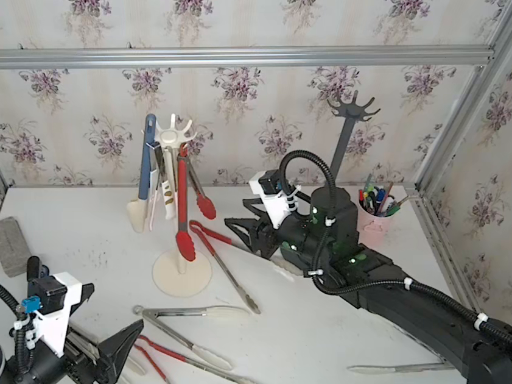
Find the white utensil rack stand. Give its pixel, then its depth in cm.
(190, 278), 104.3 cm
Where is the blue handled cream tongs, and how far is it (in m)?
(136, 209), 0.867 m
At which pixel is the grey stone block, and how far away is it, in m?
(13, 252), 1.051 m
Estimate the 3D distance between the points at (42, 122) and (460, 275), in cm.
111.5
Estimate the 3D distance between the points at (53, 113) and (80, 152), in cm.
12.9
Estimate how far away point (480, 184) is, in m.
1.061
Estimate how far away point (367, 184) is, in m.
1.055
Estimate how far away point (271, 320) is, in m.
0.978
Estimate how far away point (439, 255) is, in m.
1.119
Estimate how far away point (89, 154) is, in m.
1.190
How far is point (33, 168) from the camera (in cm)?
122.5
